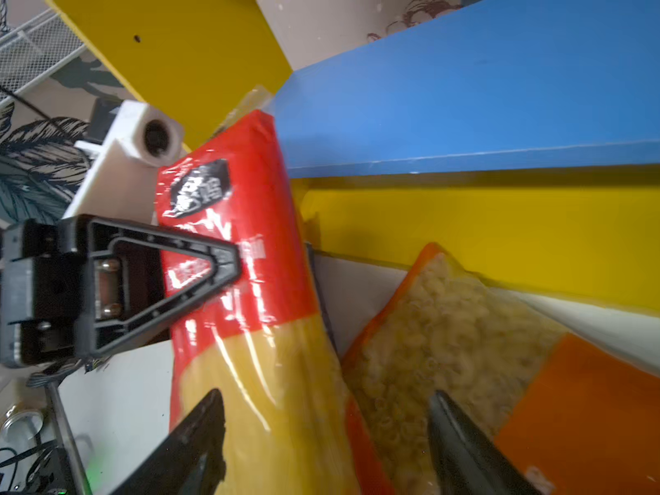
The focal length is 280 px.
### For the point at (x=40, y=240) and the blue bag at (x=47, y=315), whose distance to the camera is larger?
blue bag not found

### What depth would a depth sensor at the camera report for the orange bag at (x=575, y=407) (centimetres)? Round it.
16

